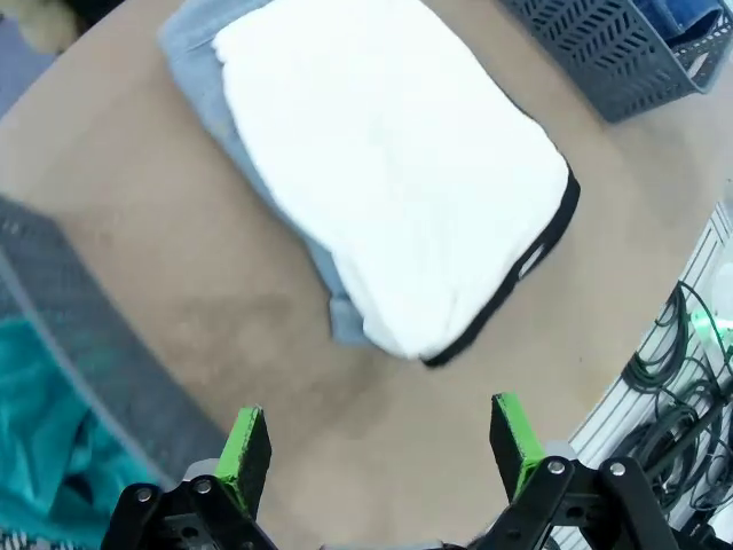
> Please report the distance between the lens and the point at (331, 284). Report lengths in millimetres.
Maybe 290 mm.
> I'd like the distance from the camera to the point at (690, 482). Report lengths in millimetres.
534 mm or so.
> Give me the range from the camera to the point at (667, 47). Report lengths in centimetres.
Roughly 22.7 cm.
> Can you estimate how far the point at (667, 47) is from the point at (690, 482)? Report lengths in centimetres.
~75.0 cm
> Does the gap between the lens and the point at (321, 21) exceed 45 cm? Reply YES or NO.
NO.
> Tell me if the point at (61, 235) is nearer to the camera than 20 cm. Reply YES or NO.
NO.
